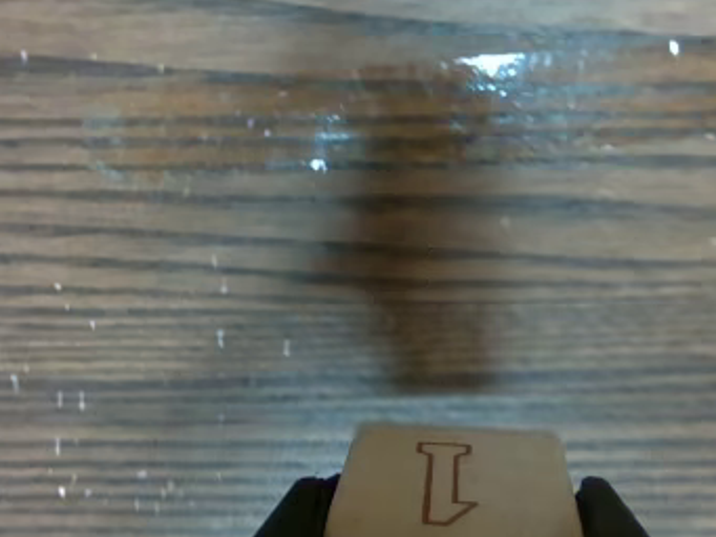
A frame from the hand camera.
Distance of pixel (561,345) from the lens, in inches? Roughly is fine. The depth is 5 inches.
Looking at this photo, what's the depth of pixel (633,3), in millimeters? That's 117 millimeters.
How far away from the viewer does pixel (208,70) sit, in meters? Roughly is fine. I'd say 0.13 meters.
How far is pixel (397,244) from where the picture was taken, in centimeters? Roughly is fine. Pixel (397,244) sits about 13 centimeters away.
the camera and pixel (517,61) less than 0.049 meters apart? No
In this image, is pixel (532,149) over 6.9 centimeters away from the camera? Yes
